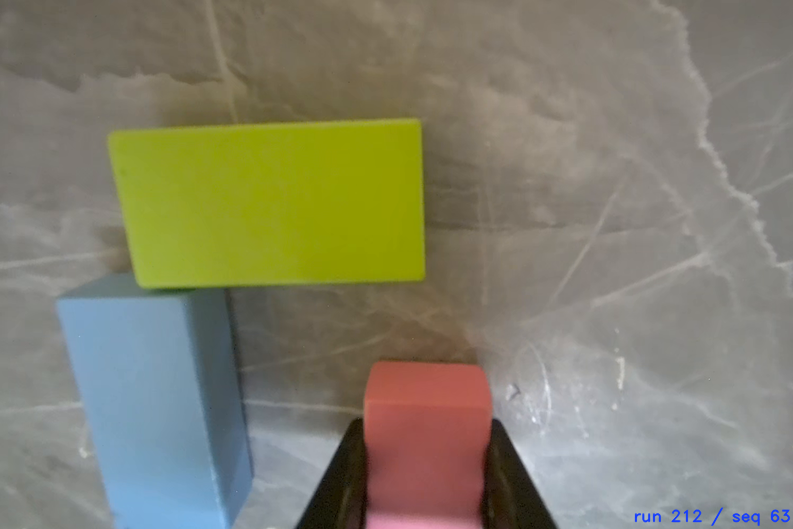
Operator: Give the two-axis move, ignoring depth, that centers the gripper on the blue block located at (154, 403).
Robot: Left 6 cm; up 2 cm
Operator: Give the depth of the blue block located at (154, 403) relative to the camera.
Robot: 8 cm
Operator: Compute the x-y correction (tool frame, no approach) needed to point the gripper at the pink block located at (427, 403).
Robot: Right 0 cm; up 2 cm
